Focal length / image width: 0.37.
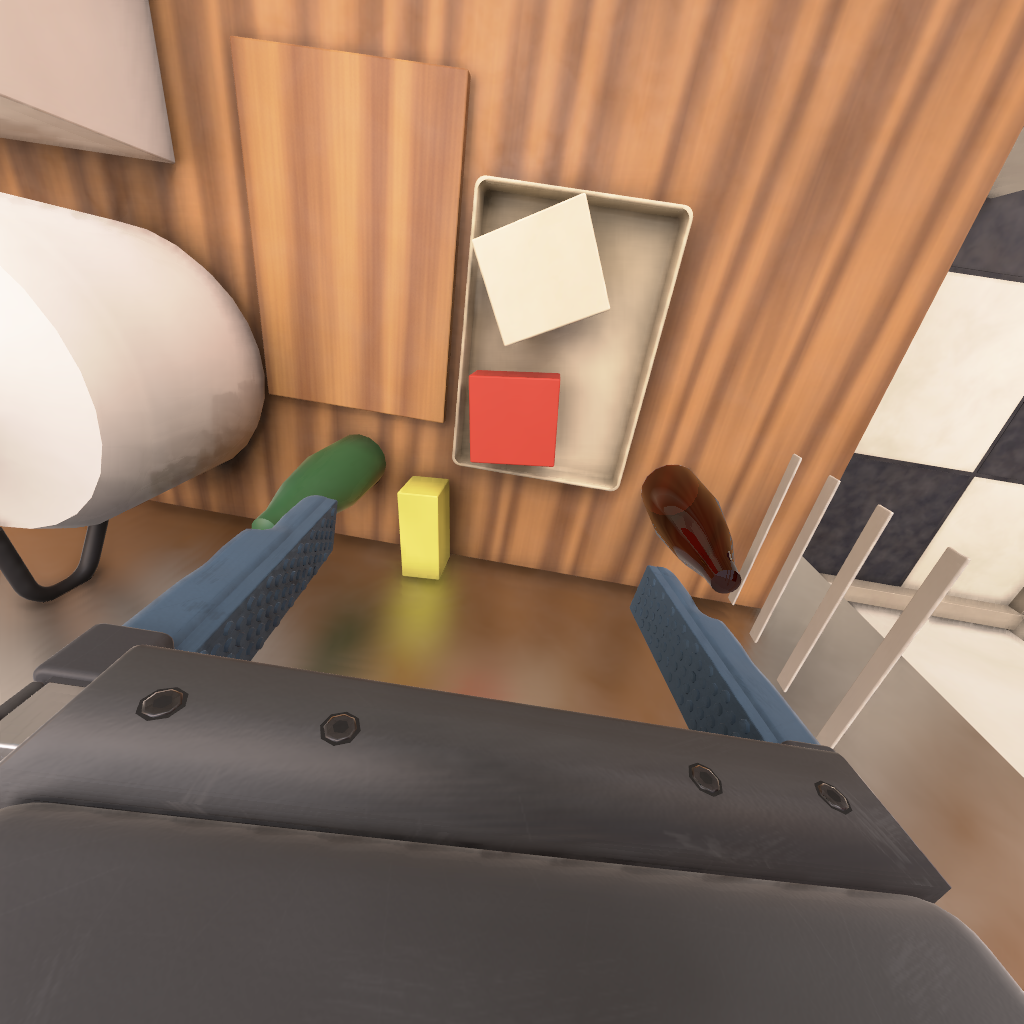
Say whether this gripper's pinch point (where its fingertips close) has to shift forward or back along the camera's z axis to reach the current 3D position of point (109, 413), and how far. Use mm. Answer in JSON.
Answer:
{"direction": "forward", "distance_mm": 187}

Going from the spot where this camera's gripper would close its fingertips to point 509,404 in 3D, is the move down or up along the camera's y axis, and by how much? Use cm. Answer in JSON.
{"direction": "up", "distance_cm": 12.4}

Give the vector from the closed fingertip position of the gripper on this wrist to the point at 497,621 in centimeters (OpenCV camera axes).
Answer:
(-1.1, 11.5, 35.3)

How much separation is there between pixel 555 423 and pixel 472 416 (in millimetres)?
85

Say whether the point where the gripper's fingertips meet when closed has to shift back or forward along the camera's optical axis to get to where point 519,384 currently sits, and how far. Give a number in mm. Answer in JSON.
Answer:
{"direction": "forward", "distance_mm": 259}

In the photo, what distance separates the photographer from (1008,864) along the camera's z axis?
0.33m

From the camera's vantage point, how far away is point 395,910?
38 millimetres

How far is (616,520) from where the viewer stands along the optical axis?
0.55 m

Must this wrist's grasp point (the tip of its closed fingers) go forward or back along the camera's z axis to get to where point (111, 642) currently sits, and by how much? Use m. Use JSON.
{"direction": "back", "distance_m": 0.085}

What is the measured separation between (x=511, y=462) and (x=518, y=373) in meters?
0.09

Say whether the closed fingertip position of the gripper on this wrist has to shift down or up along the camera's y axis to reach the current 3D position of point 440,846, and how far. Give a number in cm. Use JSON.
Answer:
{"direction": "down", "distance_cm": 2.0}

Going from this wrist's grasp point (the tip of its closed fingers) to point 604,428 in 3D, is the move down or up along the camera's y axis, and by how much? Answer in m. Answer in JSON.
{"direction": "up", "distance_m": 0.115}

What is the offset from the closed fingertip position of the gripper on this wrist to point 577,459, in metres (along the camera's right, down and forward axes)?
(0.087, -0.081, 0.367)

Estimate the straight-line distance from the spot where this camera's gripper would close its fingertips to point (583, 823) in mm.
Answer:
105

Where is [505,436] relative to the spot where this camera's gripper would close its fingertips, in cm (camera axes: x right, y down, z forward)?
(0.0, -9.4, 28.3)

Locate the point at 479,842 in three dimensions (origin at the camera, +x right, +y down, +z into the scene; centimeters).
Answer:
(-0.4, 3.6, 4.6)

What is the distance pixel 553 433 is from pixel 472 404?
3.42 inches

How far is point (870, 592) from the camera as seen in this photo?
142.2 cm

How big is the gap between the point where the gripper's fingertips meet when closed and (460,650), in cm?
33.5

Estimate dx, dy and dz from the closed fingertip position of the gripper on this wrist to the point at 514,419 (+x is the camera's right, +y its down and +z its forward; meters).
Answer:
(0.009, -0.110, 0.274)
